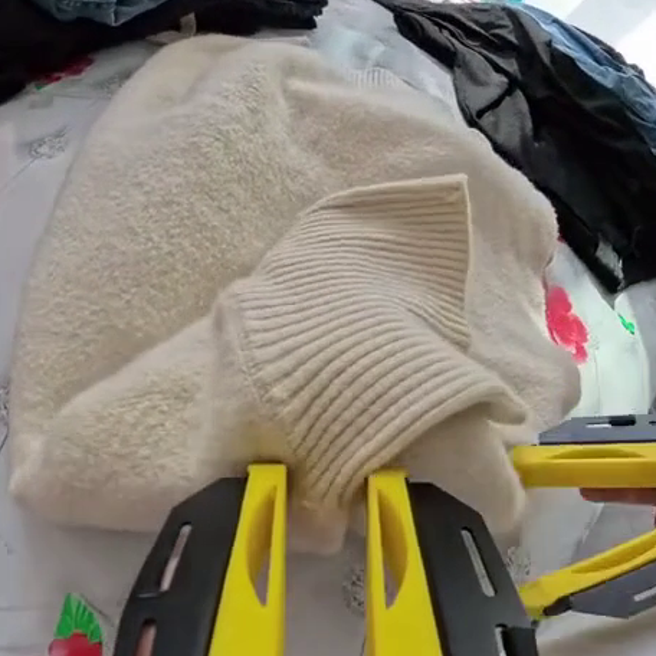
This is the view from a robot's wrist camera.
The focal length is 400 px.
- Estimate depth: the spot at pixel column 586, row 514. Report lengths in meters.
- 0.27 m.
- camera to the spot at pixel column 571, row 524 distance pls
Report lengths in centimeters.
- 26 cm.
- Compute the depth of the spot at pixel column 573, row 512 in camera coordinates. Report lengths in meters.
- 0.26 m.
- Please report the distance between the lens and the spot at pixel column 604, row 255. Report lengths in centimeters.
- 53 cm.
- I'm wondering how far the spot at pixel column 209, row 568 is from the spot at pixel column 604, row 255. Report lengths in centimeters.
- 65 cm.
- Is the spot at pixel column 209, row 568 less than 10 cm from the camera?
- Yes.
